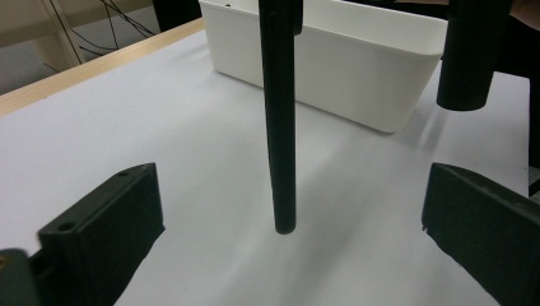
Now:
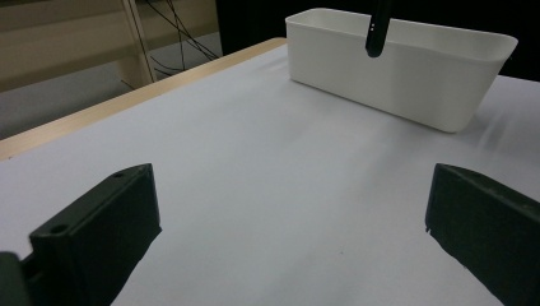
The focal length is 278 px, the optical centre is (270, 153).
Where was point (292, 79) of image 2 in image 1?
[216, 71]
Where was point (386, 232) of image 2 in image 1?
[312, 276]
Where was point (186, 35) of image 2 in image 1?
[115, 9]
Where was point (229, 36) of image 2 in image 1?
[166, 11]
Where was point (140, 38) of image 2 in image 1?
[57, 13]
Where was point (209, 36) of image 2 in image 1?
[142, 11]
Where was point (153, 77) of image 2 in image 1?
[80, 58]
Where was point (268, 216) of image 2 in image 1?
[166, 268]
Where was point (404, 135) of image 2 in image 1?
[340, 138]
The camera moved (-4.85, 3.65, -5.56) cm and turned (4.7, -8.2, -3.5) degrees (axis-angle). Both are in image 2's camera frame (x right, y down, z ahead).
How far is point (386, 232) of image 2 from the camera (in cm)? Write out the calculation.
In image 1: (312, 276)
Lens distortion: small
Without the rotation = (312, 276) rotated by (-4.7, 8.2, 3.5) degrees = (348, 313)
Shift in y = 313 - 232 = 81 px
Pixels from centre = 313 - 153 = 160 px
Depth = (focal length * move down - pixels from centre * move ahead) / shift = (278 * 3.65 - 160 * (-5.56)) / 81 = (1014.7 - (-889.6)) / 81 = 1904.3 / 81 = 23.5 cm
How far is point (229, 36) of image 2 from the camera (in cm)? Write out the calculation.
In image 1: (166, 11)
Lens distortion: small
Without the rotation = (166, 11) rotated by (-4.7, 8.2, 3.5) degrees = (220, 39)
Shift in x = 220 - 229 = -9 px, too small to triangulate
Depth by eye ≈ 151.6 cm
